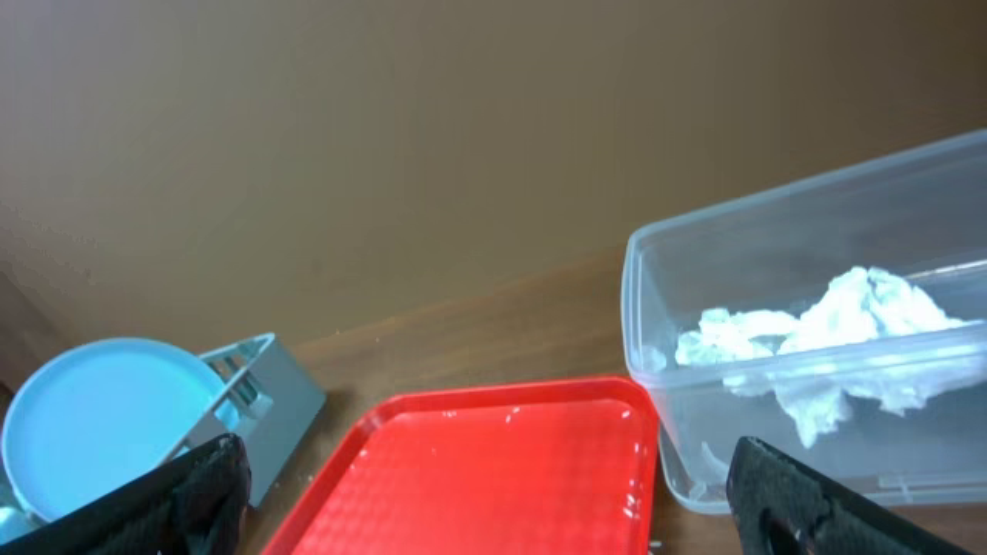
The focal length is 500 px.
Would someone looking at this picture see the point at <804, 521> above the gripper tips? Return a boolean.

False

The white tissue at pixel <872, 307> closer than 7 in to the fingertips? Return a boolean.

False

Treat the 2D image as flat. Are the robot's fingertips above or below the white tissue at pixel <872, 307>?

Below

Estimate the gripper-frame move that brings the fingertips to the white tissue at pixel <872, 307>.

Right by 9.5 in, down by 3.1 in, forward by 8.2 in

